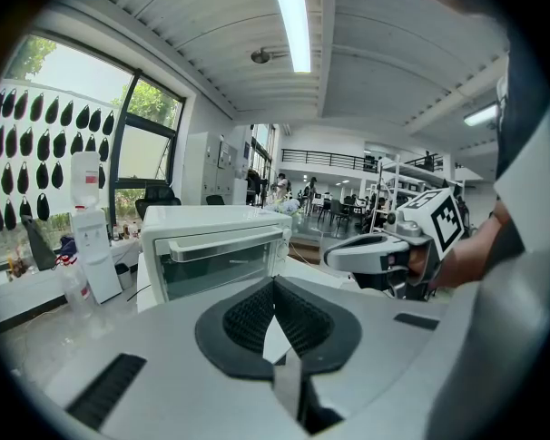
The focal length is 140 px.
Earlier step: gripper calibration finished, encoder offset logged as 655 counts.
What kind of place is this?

A large indoor workspace or lab

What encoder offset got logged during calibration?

655 counts

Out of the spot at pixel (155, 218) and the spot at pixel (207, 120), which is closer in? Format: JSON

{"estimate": "spot at pixel (155, 218)"}

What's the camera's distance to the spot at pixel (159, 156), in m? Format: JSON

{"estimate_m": 1.63}

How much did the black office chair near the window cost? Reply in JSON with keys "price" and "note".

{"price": null, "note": "can't tell the price from the photo"}

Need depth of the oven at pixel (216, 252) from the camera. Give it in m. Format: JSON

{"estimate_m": 0.25}

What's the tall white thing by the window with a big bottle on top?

It's a water dispenser.

